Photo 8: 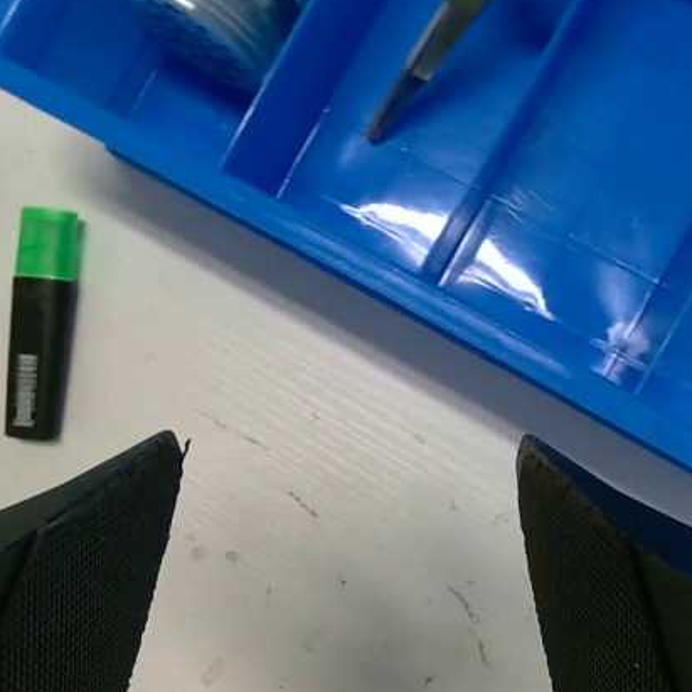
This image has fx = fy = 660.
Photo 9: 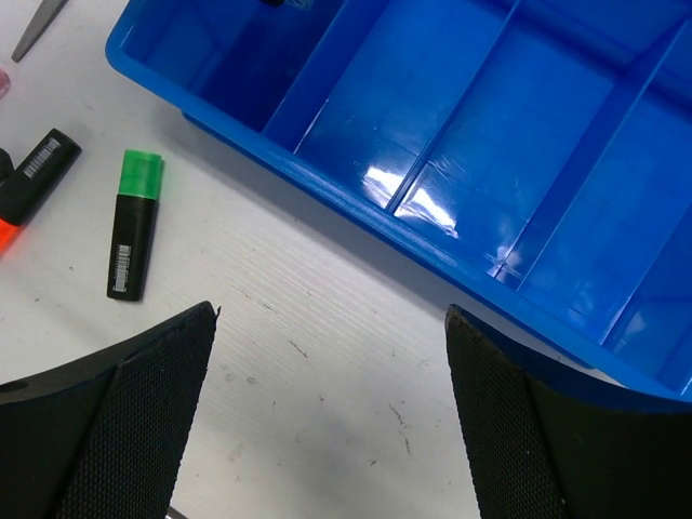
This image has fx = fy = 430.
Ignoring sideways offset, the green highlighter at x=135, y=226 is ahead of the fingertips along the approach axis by twelve centimetres.
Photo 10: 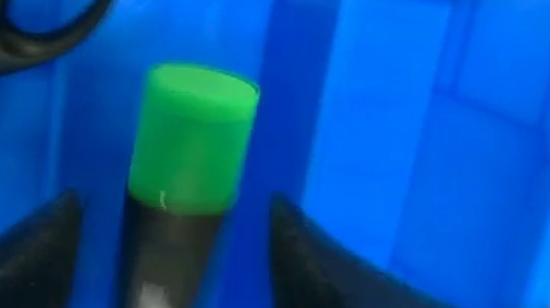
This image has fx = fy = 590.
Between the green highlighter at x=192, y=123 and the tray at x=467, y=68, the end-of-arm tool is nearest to the green highlighter.
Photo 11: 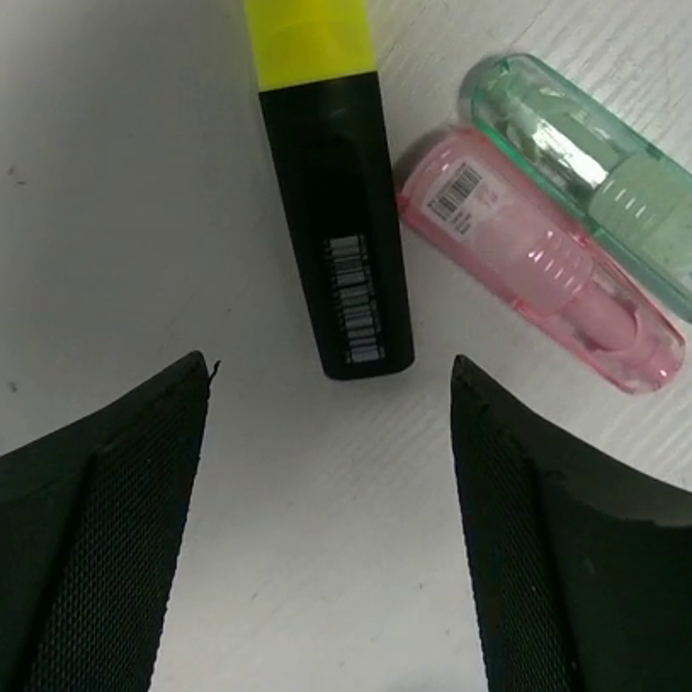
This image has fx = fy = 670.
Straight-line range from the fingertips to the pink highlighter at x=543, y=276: six centimetres.
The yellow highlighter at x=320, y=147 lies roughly five centimetres from the fingertips.
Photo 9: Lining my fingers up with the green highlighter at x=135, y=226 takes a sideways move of fourteen centimetres to the left.
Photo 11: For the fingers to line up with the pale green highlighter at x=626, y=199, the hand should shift seven centimetres to the right.
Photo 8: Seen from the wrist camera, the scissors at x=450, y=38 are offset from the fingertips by three centimetres to the right.
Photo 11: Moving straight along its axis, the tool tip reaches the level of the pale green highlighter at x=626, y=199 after three centimetres.
